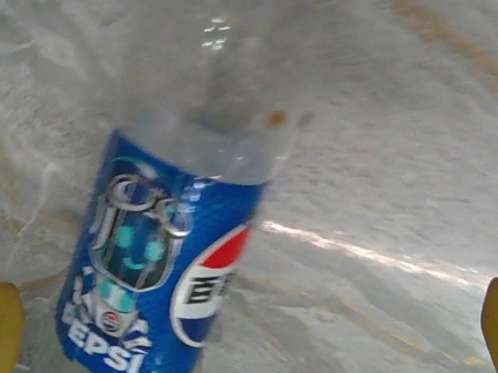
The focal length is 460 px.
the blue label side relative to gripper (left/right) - left
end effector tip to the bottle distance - 85 millimeters
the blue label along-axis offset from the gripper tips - 41 millimeters
